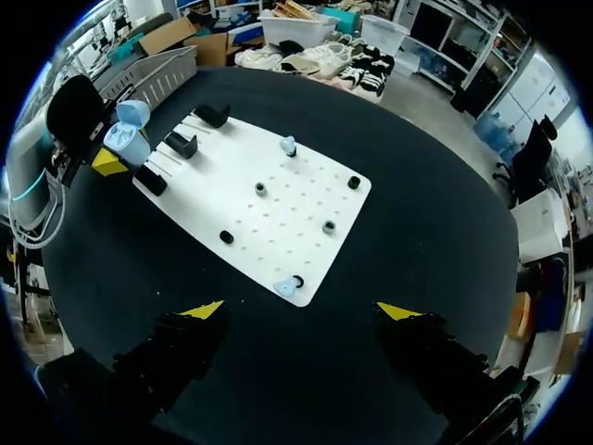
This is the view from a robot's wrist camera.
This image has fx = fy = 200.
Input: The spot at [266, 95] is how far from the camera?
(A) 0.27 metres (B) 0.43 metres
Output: (A) 0.27 metres
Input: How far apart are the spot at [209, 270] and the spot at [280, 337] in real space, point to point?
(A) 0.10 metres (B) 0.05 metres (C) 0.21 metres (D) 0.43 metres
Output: (A) 0.10 metres
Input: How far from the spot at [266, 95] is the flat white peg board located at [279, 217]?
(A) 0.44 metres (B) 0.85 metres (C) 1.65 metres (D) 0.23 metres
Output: (D) 0.23 metres
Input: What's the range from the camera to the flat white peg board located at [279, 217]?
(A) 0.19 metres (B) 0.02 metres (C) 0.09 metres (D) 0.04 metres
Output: (A) 0.19 metres
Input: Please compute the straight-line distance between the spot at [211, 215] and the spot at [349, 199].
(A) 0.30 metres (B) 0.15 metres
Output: (B) 0.15 metres
